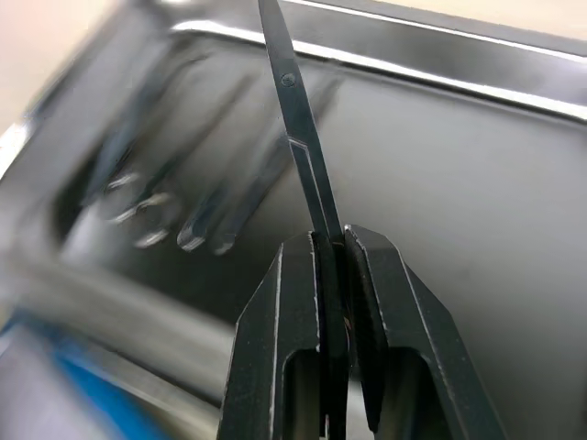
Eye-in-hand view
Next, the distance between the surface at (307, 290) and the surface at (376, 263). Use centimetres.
Around 1.5 cm, point to point.

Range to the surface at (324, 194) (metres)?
It's 0.095 m away.

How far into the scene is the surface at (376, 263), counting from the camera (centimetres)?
About 7.1 cm.

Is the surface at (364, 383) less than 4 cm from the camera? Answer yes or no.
No

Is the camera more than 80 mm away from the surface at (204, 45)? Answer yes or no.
Yes

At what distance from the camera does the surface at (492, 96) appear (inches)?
Somewhere near 6.9 in.

